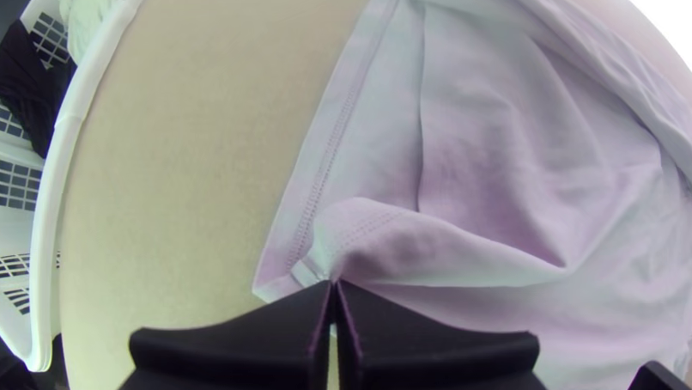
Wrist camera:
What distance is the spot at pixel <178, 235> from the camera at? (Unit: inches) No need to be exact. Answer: 6 in
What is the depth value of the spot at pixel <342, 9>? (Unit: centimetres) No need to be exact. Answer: 17 cm
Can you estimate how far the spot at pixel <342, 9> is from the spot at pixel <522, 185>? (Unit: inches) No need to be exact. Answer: 6 in
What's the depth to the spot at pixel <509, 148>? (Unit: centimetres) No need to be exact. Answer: 15 cm
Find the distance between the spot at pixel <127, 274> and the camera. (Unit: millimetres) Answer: 139 mm
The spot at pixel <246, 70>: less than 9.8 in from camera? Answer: yep
